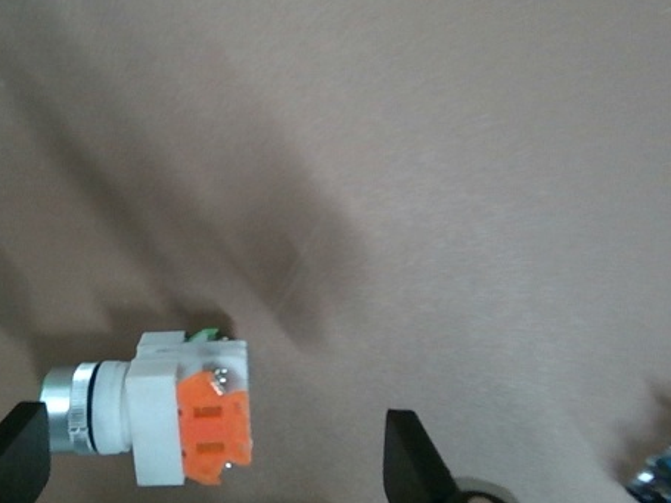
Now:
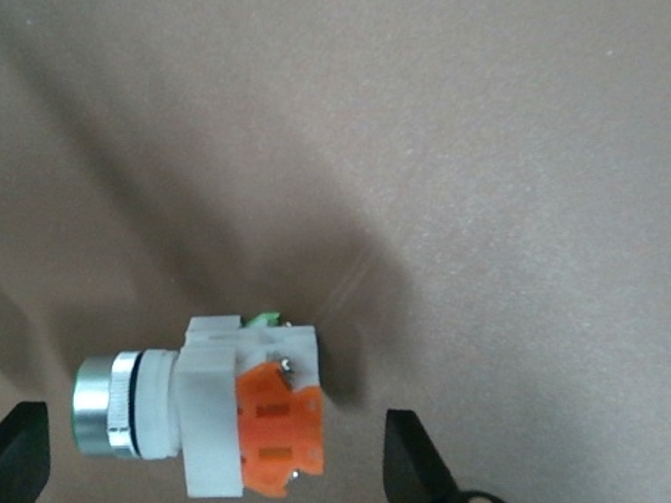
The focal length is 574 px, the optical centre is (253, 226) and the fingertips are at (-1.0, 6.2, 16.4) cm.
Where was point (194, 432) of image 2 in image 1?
[142, 431]
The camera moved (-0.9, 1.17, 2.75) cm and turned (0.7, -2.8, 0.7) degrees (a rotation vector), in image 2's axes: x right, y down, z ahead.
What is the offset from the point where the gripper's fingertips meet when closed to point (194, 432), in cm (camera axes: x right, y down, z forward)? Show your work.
In image 1: (142, 431)
Lens distortion: small
With the camera's turn undone = (142, 431) rotated by (-0.7, 2.8, -0.7) degrees = (173, 438)
Shift in x = 173 - 194 = -21 px
Pixels from centre = 173 - 253 = -80 px
Depth = (focal length * move right - pixels from centre * move ahead) / shift = (574 * (-0.9) - (-80) * 2.75) / (-21) = (-516.6 - (-220)) / (-21) = -296.6 / (-21) = 14.1 cm
Right of the camera = (x - centre x) * depth / focal length = (194 - 253) * 14.1 / 574 = -1.4 cm
Down from the camera = (y - centre y) * depth / focal length = (432 - 226) * 14.1 / 574 = 5.1 cm
From the fingertips = (right, down, depth) - fingertips = (-1.4, 5.1, 14.1) - (-1.0, 6.2, 16.4) = (-0.4, -1.1, -2.3) cm
Would the fingertips close on that exact spot? maybe
